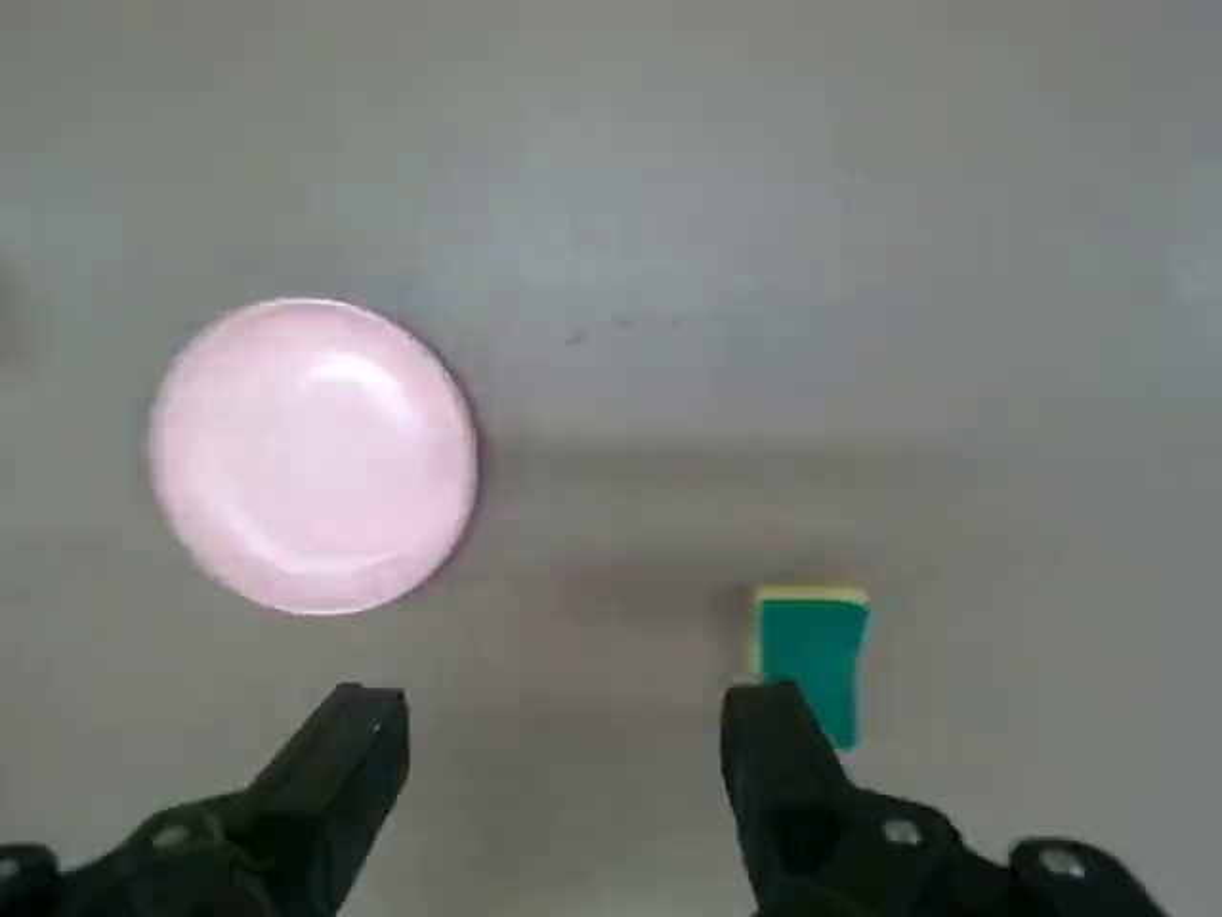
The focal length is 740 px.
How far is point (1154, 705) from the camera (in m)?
0.488
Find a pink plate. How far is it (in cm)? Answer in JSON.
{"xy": [312, 438], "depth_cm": 47.4}
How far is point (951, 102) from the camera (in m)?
0.431
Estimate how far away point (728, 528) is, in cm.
47.7
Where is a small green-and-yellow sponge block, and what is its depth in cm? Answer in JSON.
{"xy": [808, 625], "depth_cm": 45.9}
